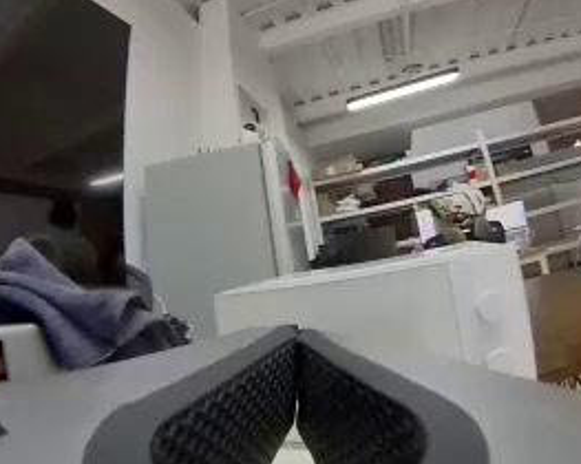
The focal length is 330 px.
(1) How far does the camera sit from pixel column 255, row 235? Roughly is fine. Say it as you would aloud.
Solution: four feet
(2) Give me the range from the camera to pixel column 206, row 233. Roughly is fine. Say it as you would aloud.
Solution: four feet
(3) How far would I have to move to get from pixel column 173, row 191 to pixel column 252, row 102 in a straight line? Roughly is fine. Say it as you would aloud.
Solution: four feet
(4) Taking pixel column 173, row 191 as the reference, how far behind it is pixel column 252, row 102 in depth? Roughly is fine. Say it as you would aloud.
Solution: three feet
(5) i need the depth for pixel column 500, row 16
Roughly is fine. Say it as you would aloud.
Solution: eight feet
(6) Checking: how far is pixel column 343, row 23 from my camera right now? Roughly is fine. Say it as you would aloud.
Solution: seven feet
